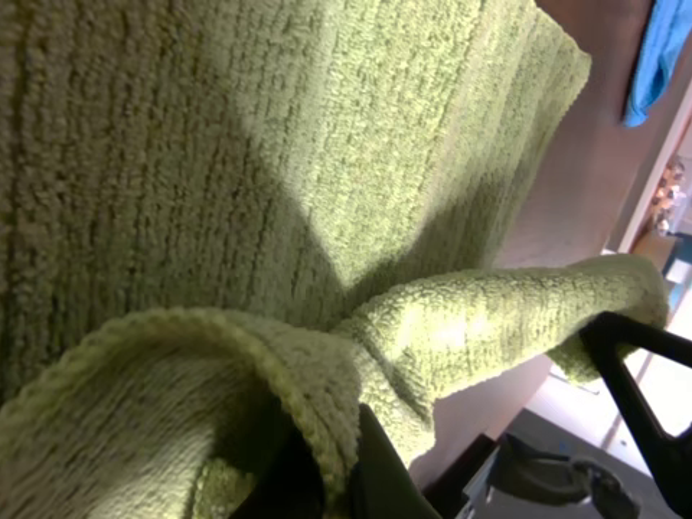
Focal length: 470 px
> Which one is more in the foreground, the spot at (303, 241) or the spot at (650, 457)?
The spot at (303, 241).
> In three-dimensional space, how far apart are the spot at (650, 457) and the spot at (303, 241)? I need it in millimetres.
Approximately 169 millimetres.
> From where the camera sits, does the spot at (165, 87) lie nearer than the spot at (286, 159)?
Yes.
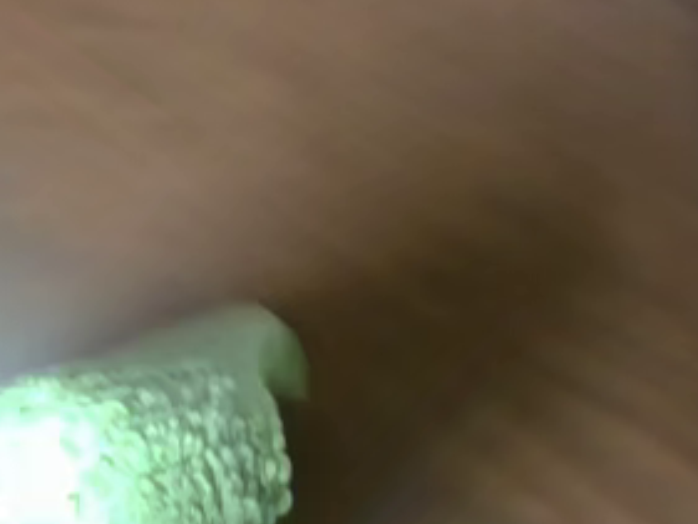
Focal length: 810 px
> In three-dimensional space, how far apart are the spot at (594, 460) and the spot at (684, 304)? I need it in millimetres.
Approximately 60 millimetres.
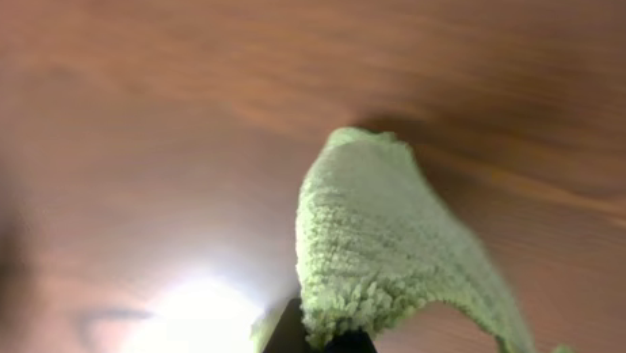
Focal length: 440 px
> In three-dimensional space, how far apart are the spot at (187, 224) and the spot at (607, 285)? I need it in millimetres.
Approximately 342 millimetres.
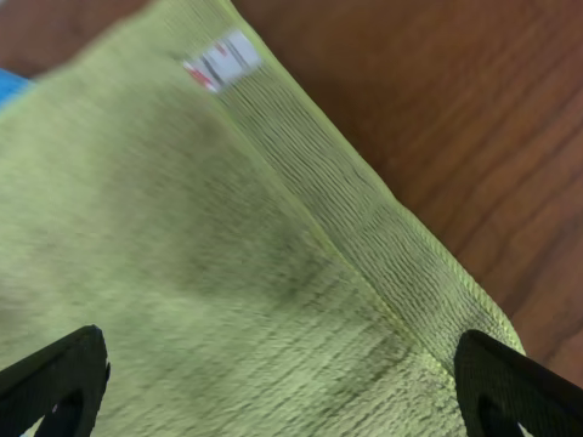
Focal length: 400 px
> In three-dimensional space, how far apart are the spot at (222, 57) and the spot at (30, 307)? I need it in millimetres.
Approximately 136 millimetres.
